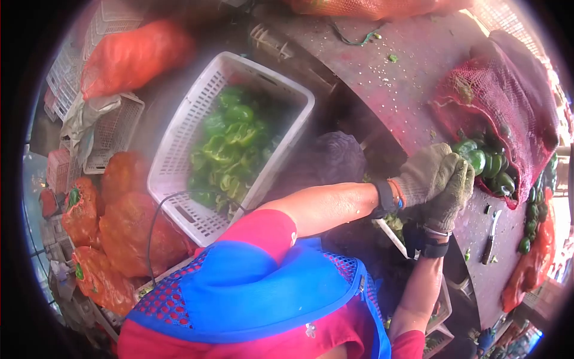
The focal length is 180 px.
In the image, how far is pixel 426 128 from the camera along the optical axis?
322 millimetres

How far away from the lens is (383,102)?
1.073 ft

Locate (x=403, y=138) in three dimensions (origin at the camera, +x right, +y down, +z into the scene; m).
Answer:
(0.209, -0.098, 0.333)

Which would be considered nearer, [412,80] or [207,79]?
[412,80]

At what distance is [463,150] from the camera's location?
26.6cm

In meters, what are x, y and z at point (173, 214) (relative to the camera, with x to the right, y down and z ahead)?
(-0.385, 0.087, 0.446)

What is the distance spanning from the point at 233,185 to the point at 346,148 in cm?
44.2

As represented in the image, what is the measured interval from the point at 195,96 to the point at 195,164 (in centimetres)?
24.3

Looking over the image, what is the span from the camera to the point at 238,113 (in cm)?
49.6

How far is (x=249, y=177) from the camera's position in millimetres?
571

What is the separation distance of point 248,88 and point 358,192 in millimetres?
552

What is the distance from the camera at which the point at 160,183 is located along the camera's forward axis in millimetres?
478

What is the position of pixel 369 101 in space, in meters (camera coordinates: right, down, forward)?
(0.136, -0.172, 0.331)

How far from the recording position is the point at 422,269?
24.8 cm

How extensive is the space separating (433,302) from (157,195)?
2.495 ft

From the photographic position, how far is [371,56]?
0.317 m

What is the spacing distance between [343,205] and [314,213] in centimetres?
4.1

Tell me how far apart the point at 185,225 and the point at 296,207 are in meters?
0.412

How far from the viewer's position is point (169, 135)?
0.437 metres
